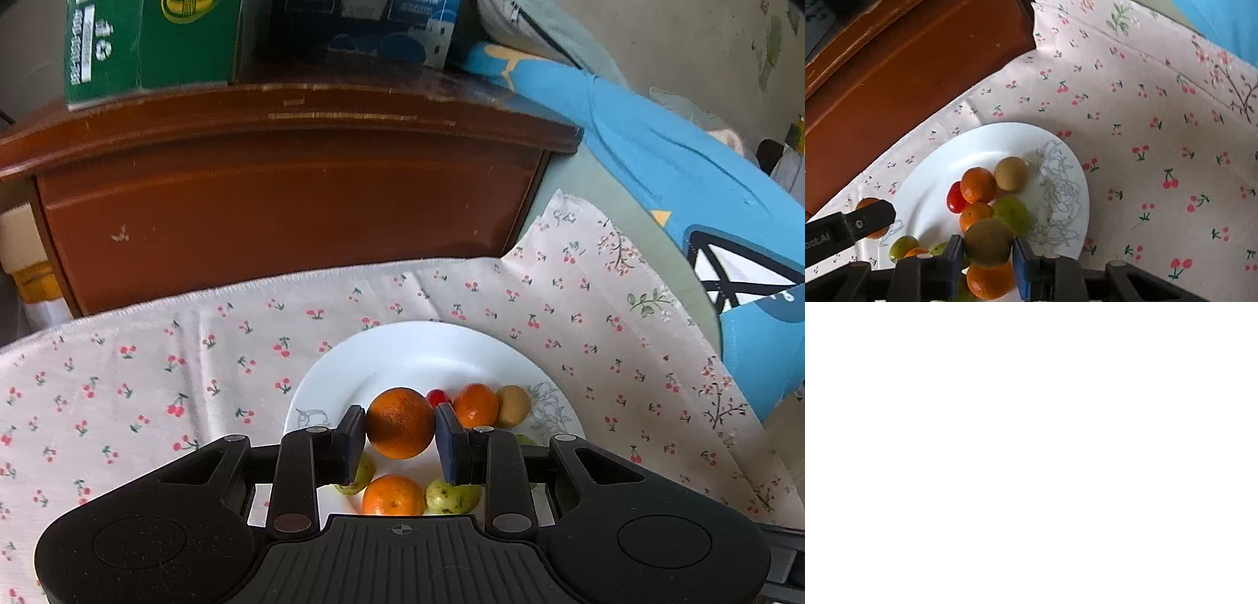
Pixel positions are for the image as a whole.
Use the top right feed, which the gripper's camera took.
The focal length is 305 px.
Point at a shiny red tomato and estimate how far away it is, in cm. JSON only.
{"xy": [955, 197], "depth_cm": 26.4}
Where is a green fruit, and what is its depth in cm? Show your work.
Location: (1012, 214)
Opposite edges: (997, 200), (1030, 229)
Size in the image = sqrt((1030 - 997)**2 + (229 - 200)**2) = 44 px
True size ~ 3.3 cm
Depth = focal length * true size / size in the image = 305 * 3.3 / 44 = 22.9 cm
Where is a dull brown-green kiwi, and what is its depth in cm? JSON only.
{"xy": [989, 242], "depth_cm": 13.4}
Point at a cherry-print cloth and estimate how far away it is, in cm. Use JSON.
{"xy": [1174, 142], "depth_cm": 20.7}
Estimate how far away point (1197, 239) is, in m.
0.158
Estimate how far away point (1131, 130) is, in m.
0.235
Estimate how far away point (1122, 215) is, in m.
0.201
